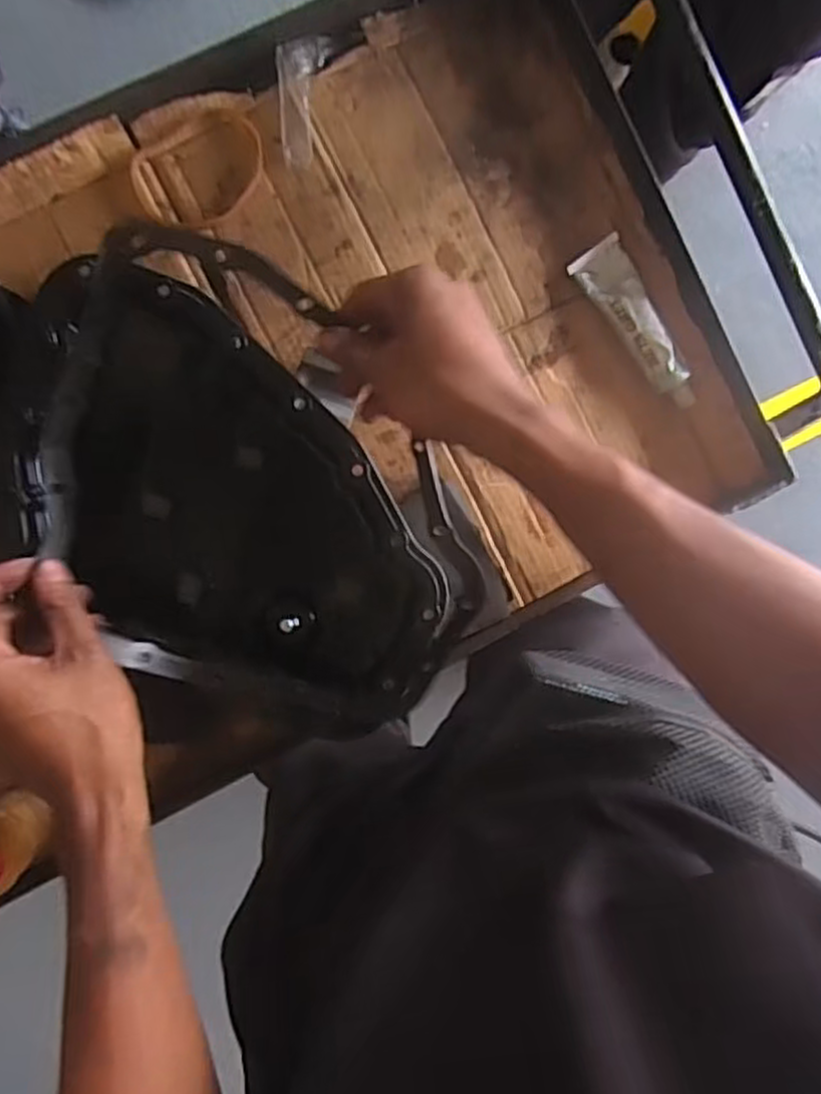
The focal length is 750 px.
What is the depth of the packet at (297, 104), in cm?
55.7
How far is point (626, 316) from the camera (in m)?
0.573
